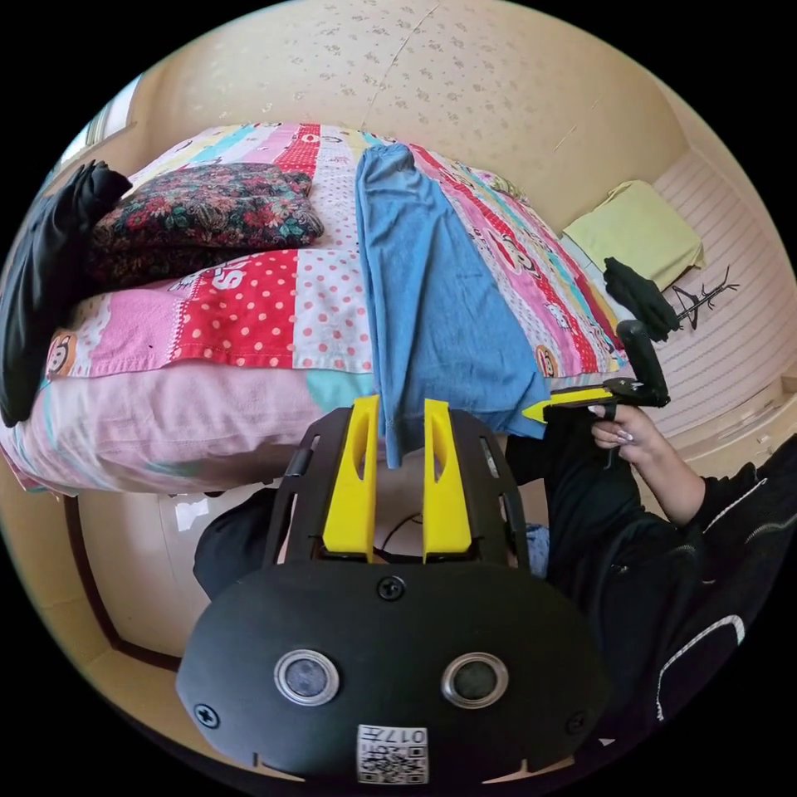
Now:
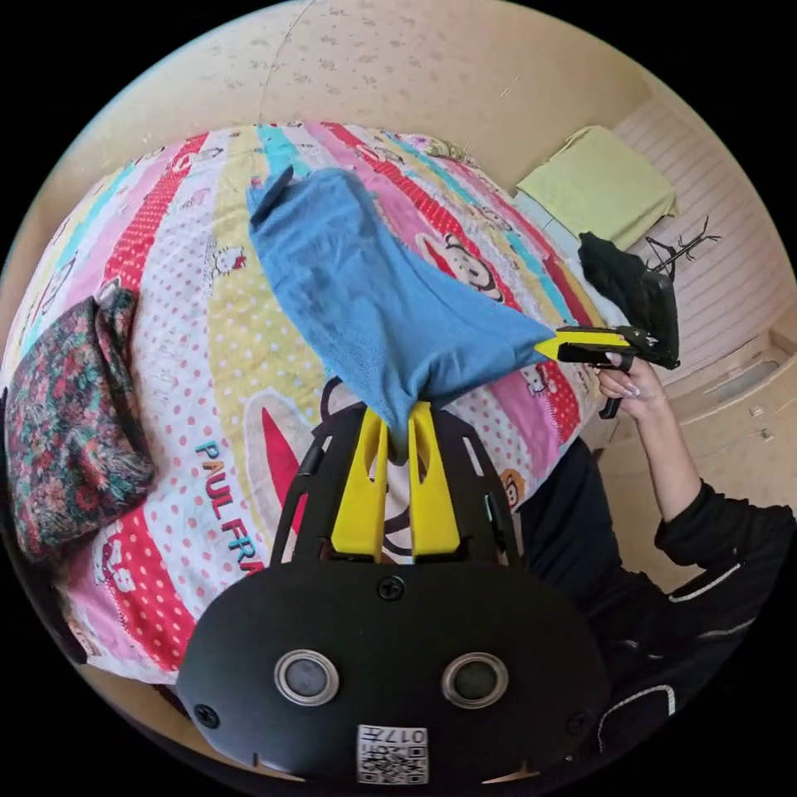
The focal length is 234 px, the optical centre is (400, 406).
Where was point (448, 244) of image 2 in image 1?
[504, 238]
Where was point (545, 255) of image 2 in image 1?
[576, 275]
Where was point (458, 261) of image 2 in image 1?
[511, 248]
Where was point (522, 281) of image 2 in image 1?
[556, 278]
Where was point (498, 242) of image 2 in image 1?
[540, 253]
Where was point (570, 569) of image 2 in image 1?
[598, 494]
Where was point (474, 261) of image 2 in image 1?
[522, 253]
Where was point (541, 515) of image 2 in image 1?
[567, 451]
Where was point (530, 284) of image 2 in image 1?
[561, 283]
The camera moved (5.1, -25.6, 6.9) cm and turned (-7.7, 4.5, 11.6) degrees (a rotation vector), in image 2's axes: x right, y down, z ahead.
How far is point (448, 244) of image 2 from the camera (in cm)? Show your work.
In image 1: (504, 238)
Lens distortion: too large to triangulate
Estimated depth ≈ 39.5 cm
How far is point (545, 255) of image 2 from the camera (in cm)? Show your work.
In image 1: (576, 275)
Lens distortion: too large to triangulate
Estimated depth ≈ 63.6 cm
